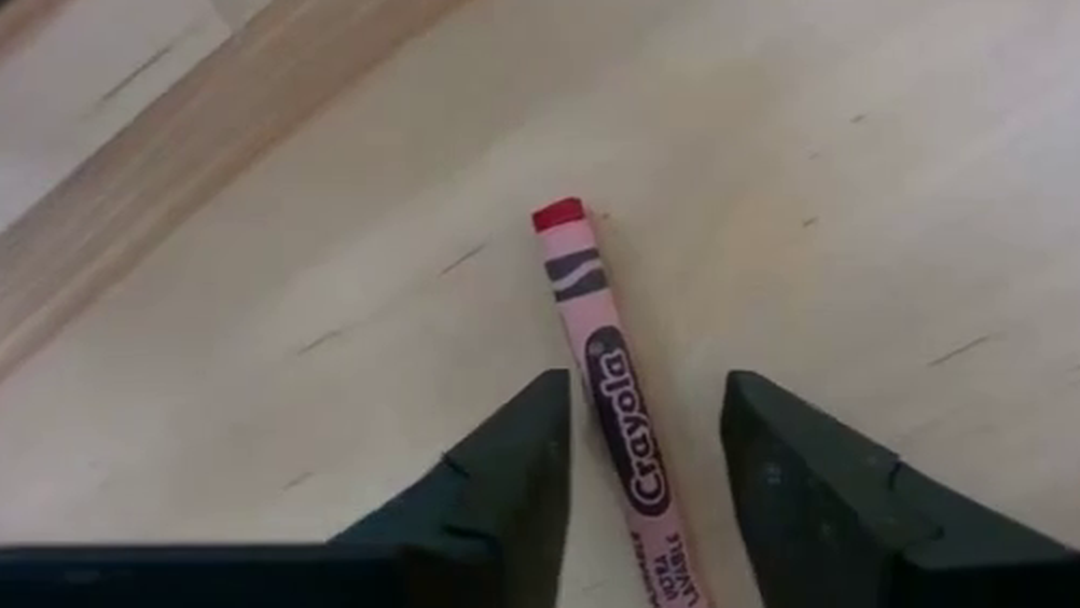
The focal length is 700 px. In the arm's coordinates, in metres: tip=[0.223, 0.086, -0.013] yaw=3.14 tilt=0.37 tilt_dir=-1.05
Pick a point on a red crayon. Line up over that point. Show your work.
Red crayon: pixel (621, 404)
Spot straight below the gripper: (652, 402)
Error right in the picture ≈ -0.004 m
Error up in the picture ≈ 0.001 m
Picture right, in the arm's axes = (cos(yaw), sin(yaw)) = (cos(3.14), sin(3.14)) = (-1.000, 0.002)
Picture up, in the arm's axes = (-sin(yaw), cos(yaw)) = (-0.002, -1.000)
Move = error right × picture right + error up × picture up = -0.004 × (-1.000, 0.002) + 0.001 × (-0.002, -1.000) = (0.004, -0.001) m
New position = tip + move = (0.223, 0.086) + (0.004, -0.001) = (0.227, 0.085) m
Distance to move = √(0.004² + (-0.001)²) = 0.004 m
Lined up before the move (within 0.02 m)? 0.004 < 0.02, so yes
